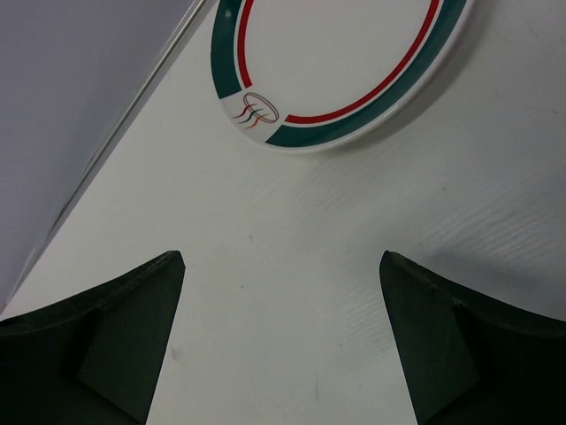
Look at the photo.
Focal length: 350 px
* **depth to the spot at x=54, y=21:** 33.1 cm.
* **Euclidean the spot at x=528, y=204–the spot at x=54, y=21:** 41.5 cm.
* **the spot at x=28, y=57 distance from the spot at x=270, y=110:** 26.9 cm.
